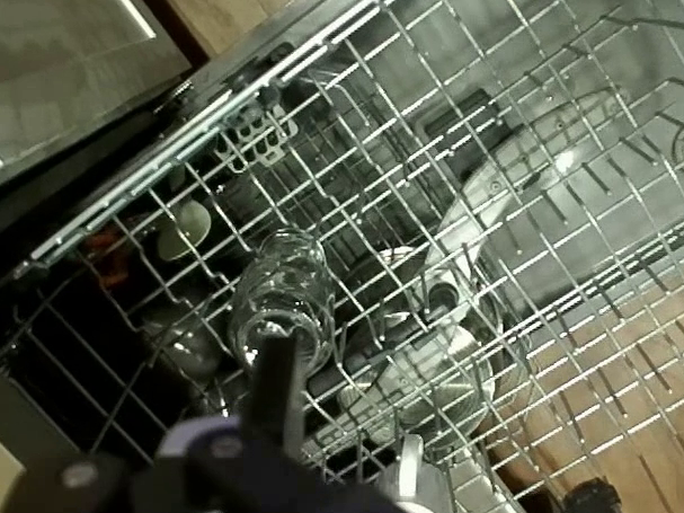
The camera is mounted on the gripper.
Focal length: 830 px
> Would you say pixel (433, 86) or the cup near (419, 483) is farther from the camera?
Pixel (433, 86).
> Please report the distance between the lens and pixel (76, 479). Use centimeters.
10.6 cm.
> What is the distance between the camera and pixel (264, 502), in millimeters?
103 mm.
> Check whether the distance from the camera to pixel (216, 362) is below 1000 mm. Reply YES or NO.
YES.
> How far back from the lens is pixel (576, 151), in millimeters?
712 mm.
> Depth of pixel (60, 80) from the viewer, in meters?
0.765 m.
